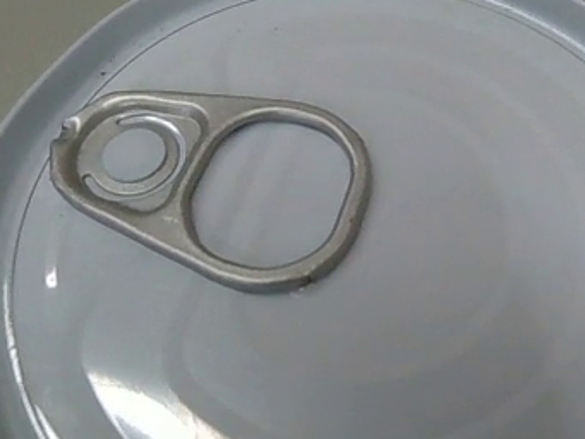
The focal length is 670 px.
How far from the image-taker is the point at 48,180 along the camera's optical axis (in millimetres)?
66

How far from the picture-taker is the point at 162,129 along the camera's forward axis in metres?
0.066

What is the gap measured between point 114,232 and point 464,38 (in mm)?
41

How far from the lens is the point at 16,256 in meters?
0.063

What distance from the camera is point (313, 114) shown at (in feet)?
0.211

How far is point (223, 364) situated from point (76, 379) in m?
0.012

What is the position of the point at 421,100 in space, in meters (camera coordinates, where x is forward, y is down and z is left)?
(0.066, -0.012, -0.013)

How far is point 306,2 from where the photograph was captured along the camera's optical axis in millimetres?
75

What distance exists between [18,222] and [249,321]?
2.5cm

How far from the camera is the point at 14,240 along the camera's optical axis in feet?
0.208

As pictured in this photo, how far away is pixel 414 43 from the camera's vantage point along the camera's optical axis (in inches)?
2.77

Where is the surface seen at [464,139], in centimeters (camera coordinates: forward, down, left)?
(6.3, -0.8, -1.7)

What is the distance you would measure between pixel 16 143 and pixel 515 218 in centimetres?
4.9

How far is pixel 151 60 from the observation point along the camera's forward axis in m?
0.072

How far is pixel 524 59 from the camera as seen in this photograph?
68 millimetres

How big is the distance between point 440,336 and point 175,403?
2.1 centimetres

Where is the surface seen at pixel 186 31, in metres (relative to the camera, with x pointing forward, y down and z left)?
(0.074, -0.021, 0.012)

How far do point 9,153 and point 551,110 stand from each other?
54mm
